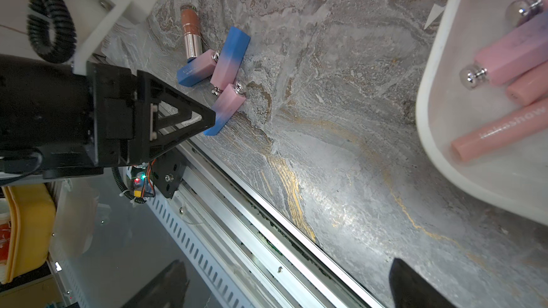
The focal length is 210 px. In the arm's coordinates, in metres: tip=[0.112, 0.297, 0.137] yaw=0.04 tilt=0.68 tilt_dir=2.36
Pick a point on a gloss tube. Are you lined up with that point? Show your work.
Gloss tube: at (475, 142)
Spot straight below the gripper: (354, 210)
Offset right in the picture ≈ 0.088 m
Offset up in the picture ≈ 0.060 m
Picture right, in the arm's axes = (cos(yaw), sin(yaw)) = (cos(0.04), sin(0.04)) = (0.999, 0.040)
Picture up, in the arm's axes = (-sin(yaw), cos(yaw)) = (-0.040, 0.999)
Move = offset right * picture right + offset up * picture up = 0.088 * (0.999, 0.040) + 0.060 * (-0.040, 0.999) = (0.086, 0.063) m
New position = tip + move = (0.112, 0.297) + (0.086, 0.063) = (0.198, 0.360) m
Distance to move = sqrt(0.086^2 + 0.063^2) = 0.107 m
Lined up (within 0.02 m)? 0.107 >= 0.02, so no
